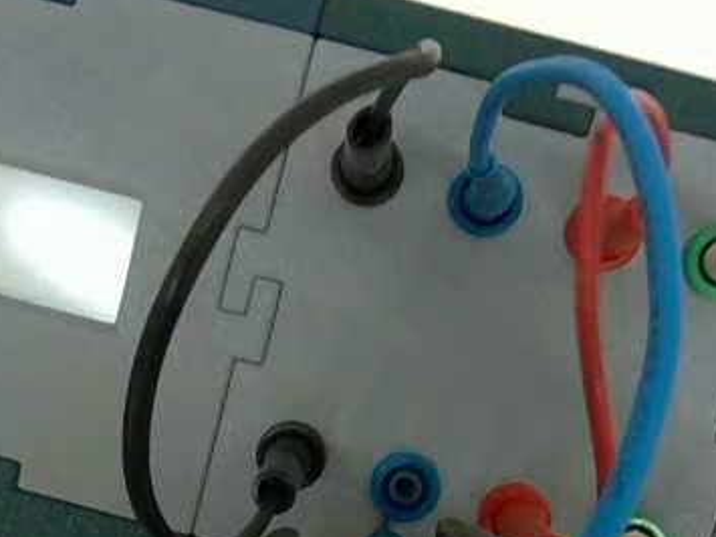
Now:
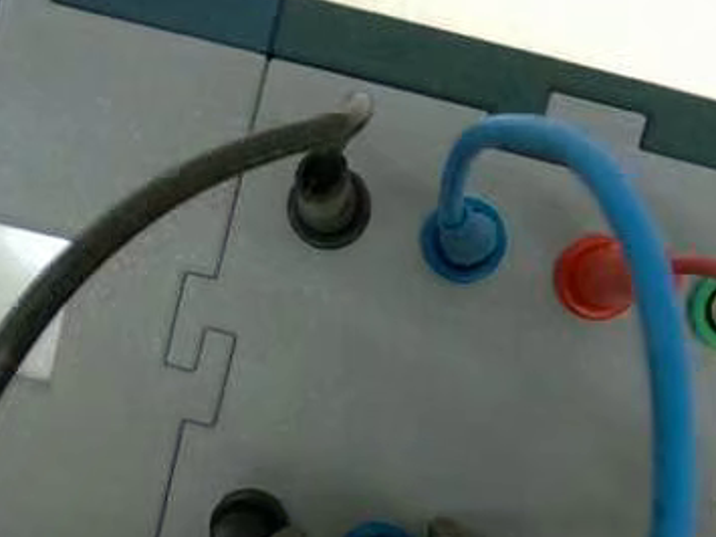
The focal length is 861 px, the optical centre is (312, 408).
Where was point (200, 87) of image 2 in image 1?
[254, 64]
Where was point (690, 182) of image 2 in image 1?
[685, 150]
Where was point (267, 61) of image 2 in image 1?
[314, 41]
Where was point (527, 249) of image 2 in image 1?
[541, 206]
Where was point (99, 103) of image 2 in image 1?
[165, 77]
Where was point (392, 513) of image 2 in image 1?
[419, 444]
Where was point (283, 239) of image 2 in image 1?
[326, 195]
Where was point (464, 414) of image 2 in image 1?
[484, 355]
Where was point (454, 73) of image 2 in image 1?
[478, 53]
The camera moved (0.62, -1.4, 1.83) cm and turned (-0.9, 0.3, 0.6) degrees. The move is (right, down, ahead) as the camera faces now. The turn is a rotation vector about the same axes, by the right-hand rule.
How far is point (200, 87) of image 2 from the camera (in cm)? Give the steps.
In image 1: (254, 64)
Lens distortion: small
With the camera's turn undone = (254, 64) rotated by (0.9, -0.3, -0.6) degrees = (245, 49)
Shift in x = 245 - 200 = 45 px
Pixels from centre = 245 - 312 = -67 px
Depth = (focal length * move right - pixels from centre * move ahead) / shift = (861 * 0.62 - (-67) * 1.83) / 45 = (533.82 - (-122.61)) / 45 = 656.43 / 45 = 14.6 cm
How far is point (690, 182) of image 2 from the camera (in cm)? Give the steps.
In image 1: (685, 150)
Lens distortion: small
With the camera's turn undone = (685, 150) rotated by (0.9, -0.3, -0.6) degrees = (679, 132)
Shift in y = 132 - 182 = -50 px
Pixels from centre = 132 - 408 = -276 px
Depth = (focal length * move down - pixels from centre * move ahead) / shift = (861 * (-1.4) - (-276) * 1.83) / (-50) = (-1205.4 - (-505.08)) / (-50) = -700.32 / (-50) = 14.0 cm
